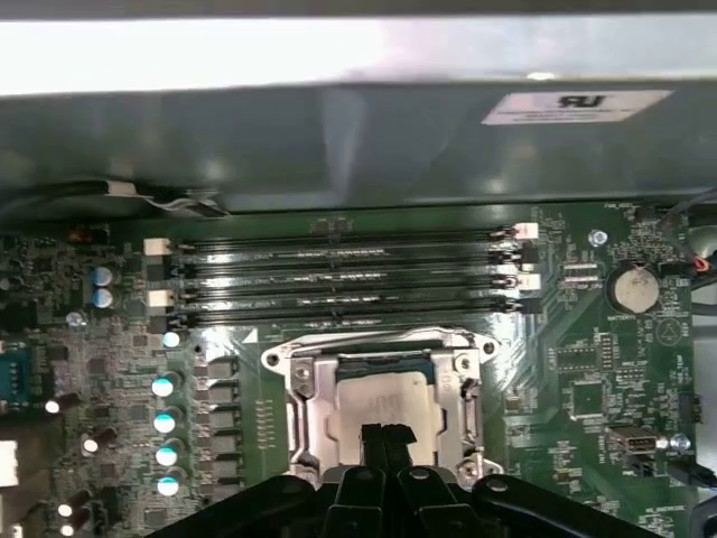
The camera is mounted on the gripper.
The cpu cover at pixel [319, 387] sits 18.5 cm from the camera.
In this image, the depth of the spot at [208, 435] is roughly 19.0 cm.
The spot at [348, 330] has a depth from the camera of 19.2 cm.
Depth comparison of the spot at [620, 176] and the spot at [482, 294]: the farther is the spot at [482, 294].
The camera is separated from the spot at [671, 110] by 8.8 cm.
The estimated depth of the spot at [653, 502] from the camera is 20.0 cm.
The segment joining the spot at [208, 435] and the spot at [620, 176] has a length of 19.1 cm.
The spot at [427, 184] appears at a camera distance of 15.7 cm.
